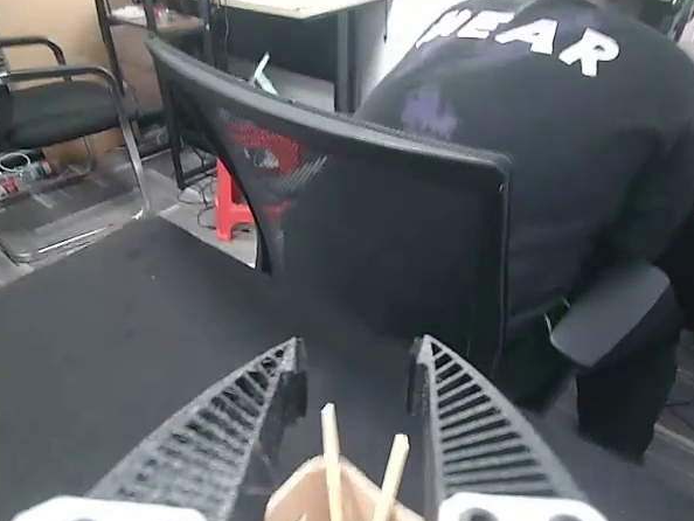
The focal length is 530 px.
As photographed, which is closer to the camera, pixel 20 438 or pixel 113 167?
pixel 20 438

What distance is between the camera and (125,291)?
0.552m

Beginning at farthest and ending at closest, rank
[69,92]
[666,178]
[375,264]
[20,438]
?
[69,92]
[666,178]
[375,264]
[20,438]

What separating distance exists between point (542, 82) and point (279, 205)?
356 mm

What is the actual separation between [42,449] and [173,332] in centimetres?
14.3

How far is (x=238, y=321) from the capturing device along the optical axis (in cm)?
51.7

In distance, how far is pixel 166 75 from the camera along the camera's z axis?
559 millimetres

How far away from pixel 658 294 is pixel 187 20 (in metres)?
1.936

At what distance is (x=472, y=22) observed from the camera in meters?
0.759

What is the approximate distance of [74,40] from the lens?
2.053 metres

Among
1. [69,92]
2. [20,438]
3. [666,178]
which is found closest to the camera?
[20,438]

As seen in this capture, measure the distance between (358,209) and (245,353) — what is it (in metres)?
0.172

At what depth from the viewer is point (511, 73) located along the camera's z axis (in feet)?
2.173

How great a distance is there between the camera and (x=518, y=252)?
667mm

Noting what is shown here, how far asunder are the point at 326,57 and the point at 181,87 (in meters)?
1.769

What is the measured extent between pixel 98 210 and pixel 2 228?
0.321m

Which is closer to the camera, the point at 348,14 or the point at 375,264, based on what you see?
the point at 375,264

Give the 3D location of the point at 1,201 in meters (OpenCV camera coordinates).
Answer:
(-1.313, -0.224, 2.006)

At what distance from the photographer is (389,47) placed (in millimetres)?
2267

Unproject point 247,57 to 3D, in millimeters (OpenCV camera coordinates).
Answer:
(-430, -871, 2278)

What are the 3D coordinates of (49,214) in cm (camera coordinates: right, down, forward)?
(-109.1, -16.9, 193.8)

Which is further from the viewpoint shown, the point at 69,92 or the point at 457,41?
the point at 69,92

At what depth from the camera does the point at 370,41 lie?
2.260 metres
